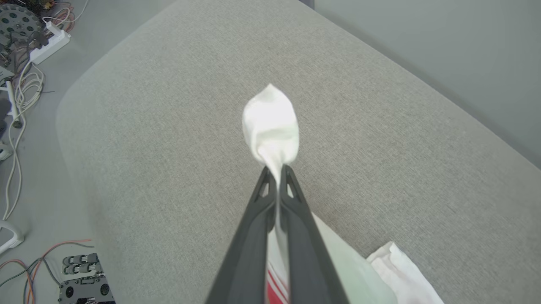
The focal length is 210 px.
**Question:** Can you tell how far pixel (179, 212) is from the camera?
**Answer:** 262 millimetres

**Question:** Find the distance between pixel (469, 67) and the camera.
**Answer:** 374 millimetres

**Question:** Where along the depth axis is pixel (247, 96), counting from the camera?
**Answer:** 296 millimetres

**Question:** Estimate the camera's range to pixel (321, 118).
**Answer:** 265 millimetres

